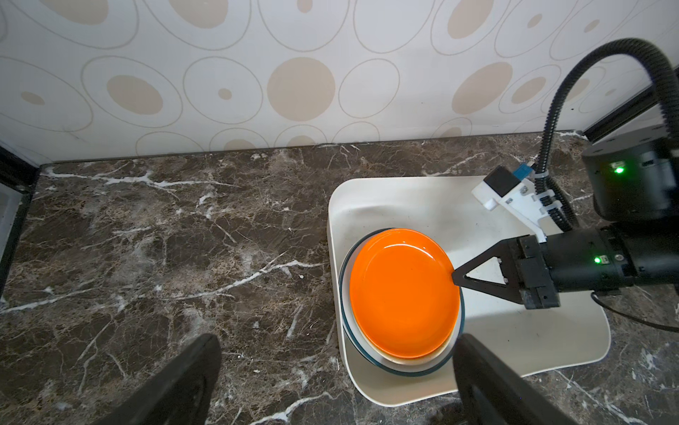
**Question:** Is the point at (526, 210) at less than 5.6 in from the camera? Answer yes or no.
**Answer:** No

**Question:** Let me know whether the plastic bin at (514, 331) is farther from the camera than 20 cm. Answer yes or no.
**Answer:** Yes

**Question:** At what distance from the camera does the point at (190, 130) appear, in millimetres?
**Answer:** 384 mm

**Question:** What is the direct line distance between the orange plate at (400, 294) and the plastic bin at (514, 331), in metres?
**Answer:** 0.206 m

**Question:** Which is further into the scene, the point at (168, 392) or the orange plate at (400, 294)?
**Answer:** The orange plate at (400, 294)

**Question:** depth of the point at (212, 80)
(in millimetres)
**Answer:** 325 mm

